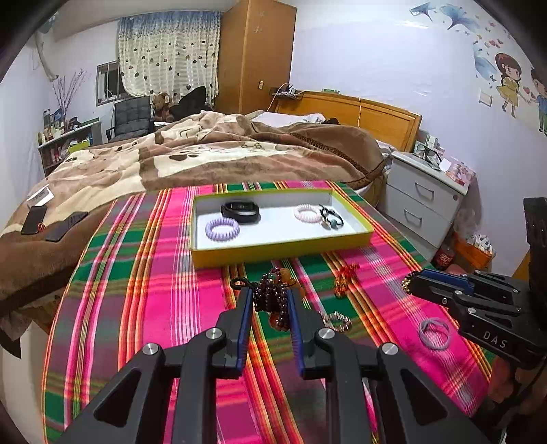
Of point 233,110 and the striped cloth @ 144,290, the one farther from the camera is point 233,110.
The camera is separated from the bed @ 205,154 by 0.811 meters.
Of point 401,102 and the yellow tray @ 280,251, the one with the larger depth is point 401,102.
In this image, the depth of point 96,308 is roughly 0.183 meters.
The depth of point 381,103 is 1.072 meters.
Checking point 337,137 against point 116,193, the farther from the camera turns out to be point 337,137.
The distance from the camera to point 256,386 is 0.156 meters.
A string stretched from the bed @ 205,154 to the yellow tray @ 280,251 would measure 0.710 meters.
